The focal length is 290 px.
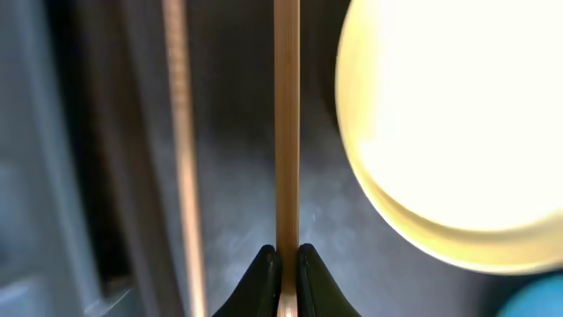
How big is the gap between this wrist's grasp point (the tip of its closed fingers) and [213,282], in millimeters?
78

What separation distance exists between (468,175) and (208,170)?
0.139 metres

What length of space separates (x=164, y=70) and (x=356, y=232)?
12.9cm

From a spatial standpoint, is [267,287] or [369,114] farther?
[369,114]

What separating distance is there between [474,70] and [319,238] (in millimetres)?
120

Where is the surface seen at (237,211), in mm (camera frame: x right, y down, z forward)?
(-24, 28, 151)

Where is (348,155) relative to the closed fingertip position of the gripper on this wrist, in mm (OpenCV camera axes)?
(31, -35, 38)

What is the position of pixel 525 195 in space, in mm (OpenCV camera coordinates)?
(135, 20, 157)

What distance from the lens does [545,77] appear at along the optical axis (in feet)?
0.488

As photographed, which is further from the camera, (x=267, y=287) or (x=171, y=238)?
(x=171, y=238)

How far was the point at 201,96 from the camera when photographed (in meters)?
0.141

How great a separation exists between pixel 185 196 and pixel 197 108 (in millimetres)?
45

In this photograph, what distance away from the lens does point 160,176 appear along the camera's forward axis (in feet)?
0.476

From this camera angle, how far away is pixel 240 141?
14.6 centimetres

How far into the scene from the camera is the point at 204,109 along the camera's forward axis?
14.2 centimetres

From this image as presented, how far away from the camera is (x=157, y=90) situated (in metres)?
0.139

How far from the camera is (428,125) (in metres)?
0.149

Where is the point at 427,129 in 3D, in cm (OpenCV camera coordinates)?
(7.5, -1.6, 14.9)

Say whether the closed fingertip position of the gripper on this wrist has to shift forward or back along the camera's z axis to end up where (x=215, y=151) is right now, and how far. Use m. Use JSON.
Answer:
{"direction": "forward", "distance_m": 0.050}

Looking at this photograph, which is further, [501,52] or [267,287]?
[501,52]

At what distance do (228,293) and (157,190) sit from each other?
0.068 m

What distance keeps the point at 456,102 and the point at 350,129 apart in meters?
0.062

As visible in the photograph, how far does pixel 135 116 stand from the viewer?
0.139 meters

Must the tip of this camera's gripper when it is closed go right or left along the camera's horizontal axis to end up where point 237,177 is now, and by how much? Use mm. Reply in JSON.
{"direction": "left", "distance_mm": 23}

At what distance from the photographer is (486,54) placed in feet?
0.480
